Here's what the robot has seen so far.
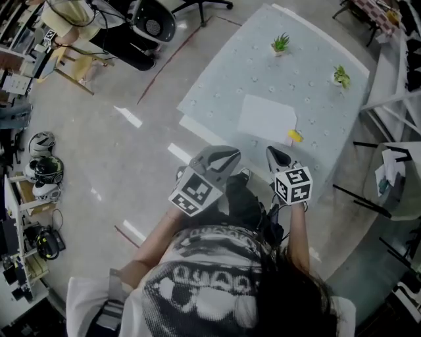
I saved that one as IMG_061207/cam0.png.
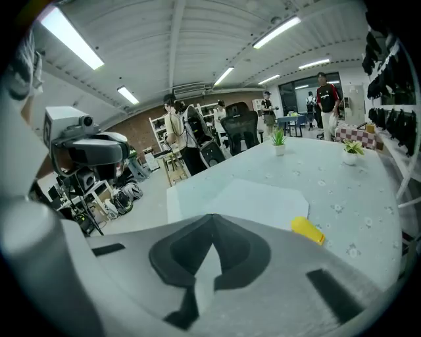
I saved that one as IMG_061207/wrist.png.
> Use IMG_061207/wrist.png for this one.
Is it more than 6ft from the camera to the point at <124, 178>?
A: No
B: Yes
B: Yes
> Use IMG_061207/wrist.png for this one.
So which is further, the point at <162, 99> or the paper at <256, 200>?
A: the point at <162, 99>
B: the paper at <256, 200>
A: the point at <162, 99>
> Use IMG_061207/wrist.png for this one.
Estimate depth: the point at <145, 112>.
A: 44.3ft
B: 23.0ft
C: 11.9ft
C: 11.9ft
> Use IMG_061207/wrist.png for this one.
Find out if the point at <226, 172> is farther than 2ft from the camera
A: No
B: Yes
A: No
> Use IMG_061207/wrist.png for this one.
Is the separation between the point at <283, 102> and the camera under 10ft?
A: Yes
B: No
B: No
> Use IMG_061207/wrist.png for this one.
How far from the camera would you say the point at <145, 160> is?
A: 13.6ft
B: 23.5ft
A: 13.6ft
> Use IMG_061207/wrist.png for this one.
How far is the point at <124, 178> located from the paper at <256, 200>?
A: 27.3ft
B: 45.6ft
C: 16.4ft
C: 16.4ft
